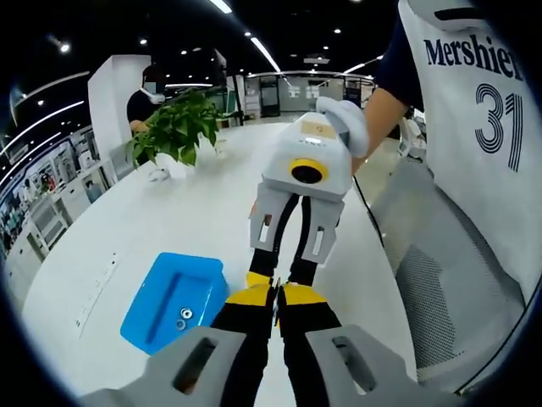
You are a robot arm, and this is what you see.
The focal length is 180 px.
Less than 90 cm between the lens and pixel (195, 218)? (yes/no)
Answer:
Yes.
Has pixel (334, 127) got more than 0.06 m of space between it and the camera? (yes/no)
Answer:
Yes.
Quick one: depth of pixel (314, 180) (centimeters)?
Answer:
13.1
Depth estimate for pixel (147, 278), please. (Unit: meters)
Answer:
0.209
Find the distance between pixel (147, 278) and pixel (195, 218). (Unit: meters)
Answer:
0.228
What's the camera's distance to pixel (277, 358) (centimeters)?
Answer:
16.2
